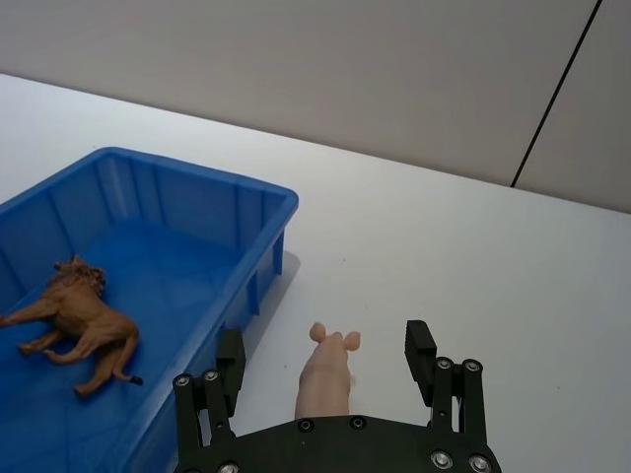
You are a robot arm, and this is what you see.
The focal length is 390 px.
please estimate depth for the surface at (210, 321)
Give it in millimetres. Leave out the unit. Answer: 205
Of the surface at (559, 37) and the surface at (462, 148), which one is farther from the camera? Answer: surface at (462, 148)
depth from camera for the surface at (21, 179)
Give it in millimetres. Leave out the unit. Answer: 409
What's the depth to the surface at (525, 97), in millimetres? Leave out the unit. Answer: 430
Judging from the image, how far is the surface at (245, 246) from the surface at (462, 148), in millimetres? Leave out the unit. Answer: 309
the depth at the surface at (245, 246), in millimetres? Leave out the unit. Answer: 344
